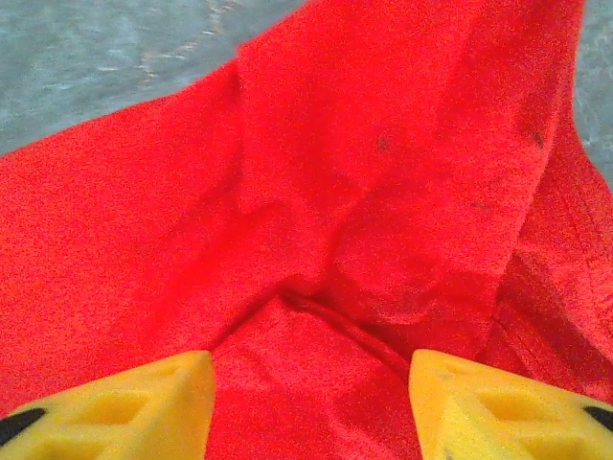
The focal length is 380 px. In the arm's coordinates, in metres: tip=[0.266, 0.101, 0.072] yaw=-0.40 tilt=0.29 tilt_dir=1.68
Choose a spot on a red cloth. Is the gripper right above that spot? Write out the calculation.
Red cloth: pixel (288, 253)
Going straight down, the gripper lands at: (328, 300)
Gap right in the image ≈ -0.014 m
Gap up in the image ≈ 0.018 m
Image right, in the arm's axes = (cos(yaw), sin(yaw)) = (cos(-0.40), sin(-0.40)) = (0.921, -0.389)
Image up, in the arm's axes = (-sin(yaw), cos(yaw)) = (0.389, 0.921)
Move = gap right × image right + gap up × image up = -0.014 × (0.921, -0.389) + 0.018 × (0.389, 0.921) = (-0.006, 0.022) m
Target = tip + move = (0.266, 0.101) + (-0.006, 0.022) = (0.260, 0.123) m
Distance to move = √((-0.006)² + 0.022²) = 0.023 m
Lined up (within 0.02 m)? 0.023 ≥ 0.02, so no
